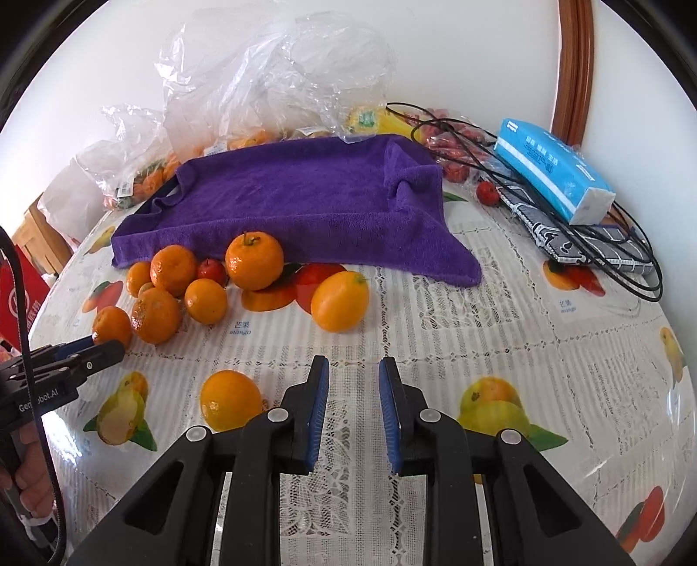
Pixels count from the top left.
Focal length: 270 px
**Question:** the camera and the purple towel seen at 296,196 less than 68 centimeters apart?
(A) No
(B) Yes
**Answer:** B

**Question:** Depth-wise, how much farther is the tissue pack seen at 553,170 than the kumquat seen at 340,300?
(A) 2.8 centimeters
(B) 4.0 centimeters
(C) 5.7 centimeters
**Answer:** C

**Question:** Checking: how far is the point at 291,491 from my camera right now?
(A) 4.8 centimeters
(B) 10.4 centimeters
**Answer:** B

